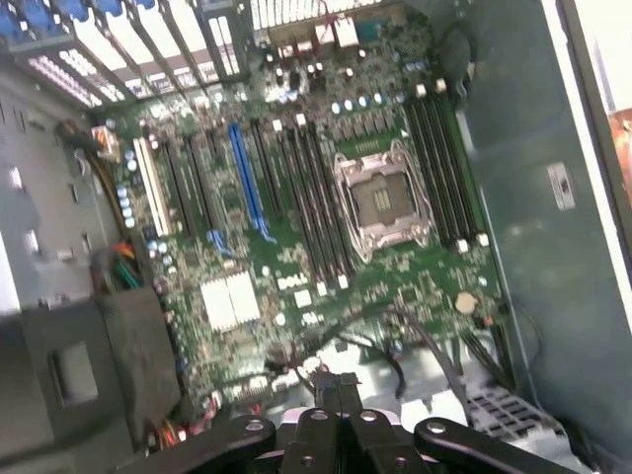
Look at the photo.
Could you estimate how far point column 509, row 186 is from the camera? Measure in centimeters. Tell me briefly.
Relative to the camera, point column 509, row 186 sits at a depth of 32.3 cm.
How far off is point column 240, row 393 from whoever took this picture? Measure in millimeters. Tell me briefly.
The z-distance from the camera to point column 240, row 393 is 351 mm.
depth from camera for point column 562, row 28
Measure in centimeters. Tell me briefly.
The depth of point column 562, row 28 is 22.5 cm.
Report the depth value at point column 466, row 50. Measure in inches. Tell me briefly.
Looking through the camera, point column 466, row 50 is about 12.8 in away.
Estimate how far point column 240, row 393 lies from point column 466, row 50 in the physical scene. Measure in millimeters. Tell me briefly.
distance from point column 466, row 50 to point column 240, row 393 is roughly 358 mm
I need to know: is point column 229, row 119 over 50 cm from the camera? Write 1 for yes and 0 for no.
0
